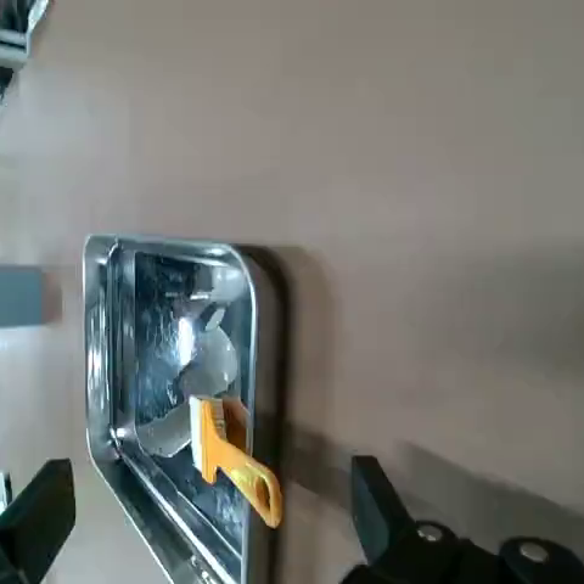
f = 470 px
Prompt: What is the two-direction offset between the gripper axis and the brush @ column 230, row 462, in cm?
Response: Right by 0.3cm, down by 2.8cm.

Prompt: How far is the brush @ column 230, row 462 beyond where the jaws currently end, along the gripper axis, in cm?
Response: 5.5cm.

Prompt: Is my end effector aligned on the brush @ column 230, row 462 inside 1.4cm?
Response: No.

